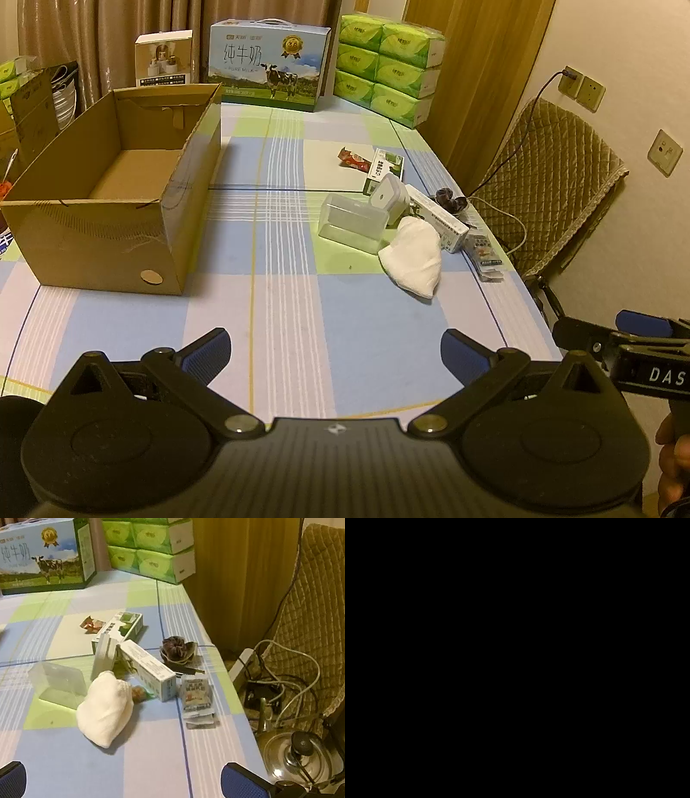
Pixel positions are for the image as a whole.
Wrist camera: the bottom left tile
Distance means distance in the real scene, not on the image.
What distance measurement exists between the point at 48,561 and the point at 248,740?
0.660 m

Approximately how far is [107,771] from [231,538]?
821 millimetres

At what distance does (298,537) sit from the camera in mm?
938

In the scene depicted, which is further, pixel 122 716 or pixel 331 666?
pixel 331 666

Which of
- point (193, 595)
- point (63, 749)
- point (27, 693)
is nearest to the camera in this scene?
point (63, 749)

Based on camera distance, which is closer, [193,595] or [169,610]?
[169,610]

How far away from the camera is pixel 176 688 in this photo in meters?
0.425

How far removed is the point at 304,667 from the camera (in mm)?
885

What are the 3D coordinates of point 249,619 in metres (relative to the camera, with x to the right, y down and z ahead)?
(0.294, -0.149, 1.093)

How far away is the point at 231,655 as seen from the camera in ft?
3.660

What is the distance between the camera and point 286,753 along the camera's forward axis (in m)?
0.476

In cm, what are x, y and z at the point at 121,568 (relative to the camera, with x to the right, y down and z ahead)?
(-14.6, -27.2, 86.6)

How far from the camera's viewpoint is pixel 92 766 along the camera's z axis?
0.331m

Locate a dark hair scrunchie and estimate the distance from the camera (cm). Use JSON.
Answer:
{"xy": [178, 651], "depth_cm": 47.7}

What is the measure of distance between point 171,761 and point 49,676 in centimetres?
22.3

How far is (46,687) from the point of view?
17.26 inches

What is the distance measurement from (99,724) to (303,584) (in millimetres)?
792

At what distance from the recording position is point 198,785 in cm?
31.4

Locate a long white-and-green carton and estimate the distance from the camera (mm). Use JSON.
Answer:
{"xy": [148, 669], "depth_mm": 431}
